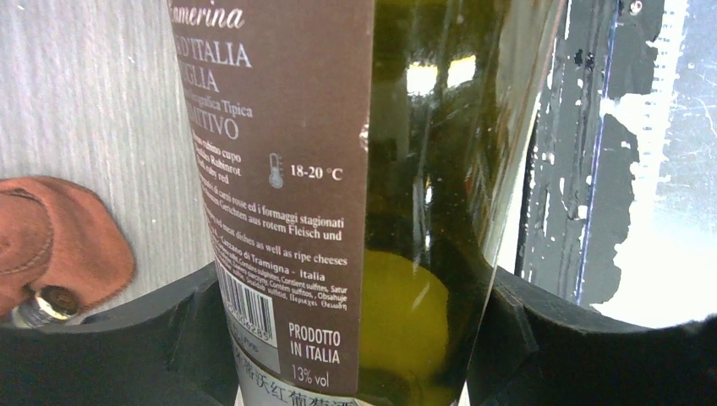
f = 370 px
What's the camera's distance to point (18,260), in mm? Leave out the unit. 234
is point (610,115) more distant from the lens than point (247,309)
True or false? true
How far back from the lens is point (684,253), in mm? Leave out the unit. 353
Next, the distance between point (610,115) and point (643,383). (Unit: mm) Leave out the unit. 343
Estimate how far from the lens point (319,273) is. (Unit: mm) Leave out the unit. 62
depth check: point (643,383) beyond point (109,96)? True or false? false
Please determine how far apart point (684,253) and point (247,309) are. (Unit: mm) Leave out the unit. 443
